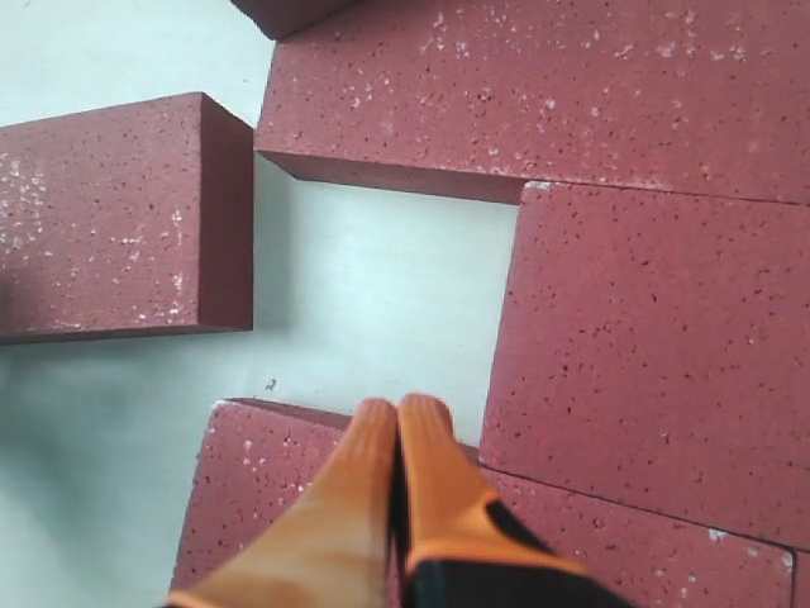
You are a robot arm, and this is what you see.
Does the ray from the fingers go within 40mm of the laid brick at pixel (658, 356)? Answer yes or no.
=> No
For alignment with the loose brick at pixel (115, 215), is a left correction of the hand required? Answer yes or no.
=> Yes
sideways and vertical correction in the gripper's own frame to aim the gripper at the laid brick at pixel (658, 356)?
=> Right 97mm and down 38mm
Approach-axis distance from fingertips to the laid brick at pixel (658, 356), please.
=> 106mm
